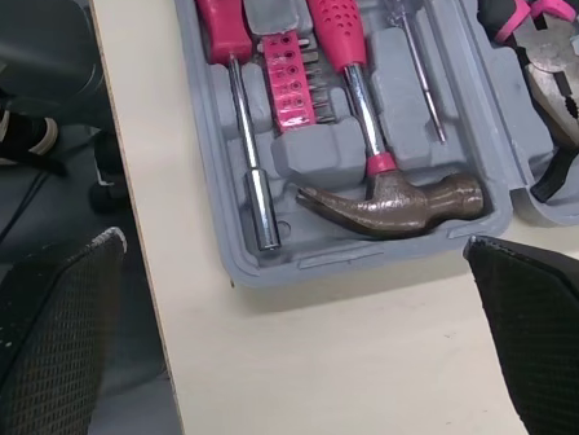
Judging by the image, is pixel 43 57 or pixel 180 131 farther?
pixel 43 57

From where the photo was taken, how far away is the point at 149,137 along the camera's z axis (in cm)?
22.3

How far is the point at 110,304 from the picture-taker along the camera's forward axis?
0.09 metres

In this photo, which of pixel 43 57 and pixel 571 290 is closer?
pixel 571 290

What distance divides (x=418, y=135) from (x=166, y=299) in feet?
0.41

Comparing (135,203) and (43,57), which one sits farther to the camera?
(43,57)

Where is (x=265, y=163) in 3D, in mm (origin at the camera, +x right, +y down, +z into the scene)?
(-10, -23, 215)

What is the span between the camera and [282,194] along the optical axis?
213 mm

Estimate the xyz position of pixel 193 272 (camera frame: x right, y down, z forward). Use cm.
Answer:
(-4.0, 2.3, 20.9)

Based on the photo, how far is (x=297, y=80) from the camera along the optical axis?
217 mm

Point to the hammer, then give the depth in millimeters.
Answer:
(388,198), 206 millimeters

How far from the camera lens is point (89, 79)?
0.40 m

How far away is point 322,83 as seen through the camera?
0.22 m

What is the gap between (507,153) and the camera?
215mm

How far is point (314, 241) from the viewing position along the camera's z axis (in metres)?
0.21

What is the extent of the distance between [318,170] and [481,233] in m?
0.07

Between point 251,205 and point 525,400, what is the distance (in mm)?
139

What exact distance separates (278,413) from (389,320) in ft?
0.19
